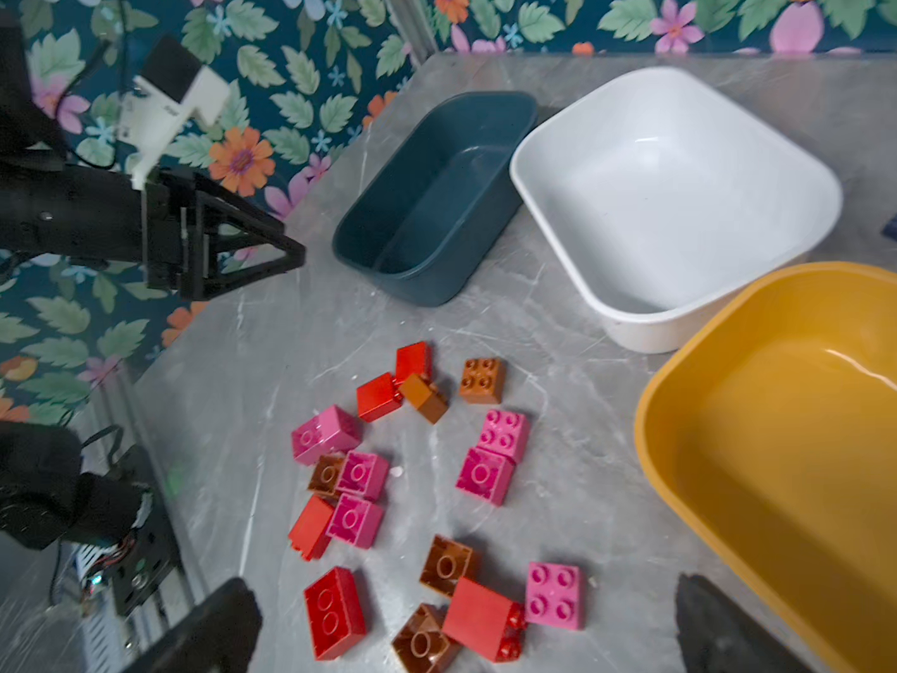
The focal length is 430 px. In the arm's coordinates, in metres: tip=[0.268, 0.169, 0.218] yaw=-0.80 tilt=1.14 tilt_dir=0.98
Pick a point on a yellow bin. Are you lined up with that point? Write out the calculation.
Yellow bin: at (842, 419)
Spot straight below the gripper: (603, 661)
Offset right in the picture: about 0.160 m
Offset up in the picture: about 0.110 m
Picture right, in the arm's axes = (cos(yaw), sin(yaw)) = (cos(-0.80), sin(-0.80)) = (0.697, -0.717)
Picture up, in the arm's axes = (-sin(yaw), cos(yaw)) = (0.717, 0.697)
Move = offset right * picture right + offset up * picture up = 0.160 * (0.697, -0.717) + 0.110 * (0.717, 0.697) = (0.190, -0.038) m
New position = tip + move = (0.268, 0.169) + (0.190, -0.038) = (0.458, 0.131) m
Distance to move = sqrt(0.190^2 + (-0.038)^2) = 0.194 m
Lined up (within 0.02 m)? 0.194 >= 0.02, so no
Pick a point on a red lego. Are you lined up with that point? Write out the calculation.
Red lego: at (331, 598)
Spot straight below the gripper: (603, 661)
Offset right in the picture: about -0.187 m
Offset up in the picture: about 0.038 m
Picture right, in the arm's axes = (cos(yaw), sin(yaw)) = (cos(-0.80), sin(-0.80)) = (0.697, -0.717)
Picture up, in the arm's axes = (-sin(yaw), cos(yaw)) = (0.717, 0.697)
Move = offset right * picture right + offset up * picture up = -0.187 * (0.697, -0.717) + 0.038 * (0.717, 0.697) = (-0.103, 0.161) m
New position = tip + move = (0.268, 0.169) + (-0.103, 0.161) = (0.165, 0.330) m
Distance to move = sqrt((-0.103)^2 + 0.161^2) = 0.191 m
Lined up (within 0.02 m)? 0.191 >= 0.02, so no
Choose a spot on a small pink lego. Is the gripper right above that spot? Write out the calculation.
Small pink lego: at (555, 592)
Spot straight below the gripper: (603, 661)
Offset right in the picture: about -0.020 m
Offset up in the picture: about 0.032 m
Picture right, in the arm's axes = (cos(yaw), sin(yaw)) = (cos(-0.80), sin(-0.80)) = (0.697, -0.717)
Picture up, in the arm's axes = (-sin(yaw), cos(yaw)) = (0.717, 0.697)
Move = offset right * picture right + offset up * picture up = -0.020 * (0.697, -0.717) + 0.032 * (0.717, 0.697) = (0.009, 0.037) m
New position = tip + move = (0.268, 0.169) + (0.009, 0.037) = (0.277, 0.206) m
Distance to move = sqrt(0.009^2 + 0.037^2) = 0.038 m
Lined up (within 0.02 m)? 0.038 >= 0.02, so no
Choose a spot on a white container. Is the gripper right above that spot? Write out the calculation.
White container: at (673, 197)
Spot straight below the gripper: (603, 661)
Offset right in the picture: about 0.127 m
Offset up in the picture: about 0.323 m
Picture right, in the arm's axes = (cos(yaw), sin(yaw)) = (cos(-0.80), sin(-0.80)) = (0.697, -0.717)
Picture up, in the arm's axes = (-sin(yaw), cos(yaw)) = (0.717, 0.697)
Move = offset right * picture right + offset up * picture up = 0.127 * (0.697, -0.717) + 0.323 * (0.717, 0.697) = (0.320, 0.134) m
New position = tip + move = (0.268, 0.169) + (0.320, 0.134) = (0.588, 0.303) m
Distance to move = sqrt(0.320^2 + 0.134^2) = 0.347 m
Lined up (within 0.02 m)? 0.347 >= 0.02, so no
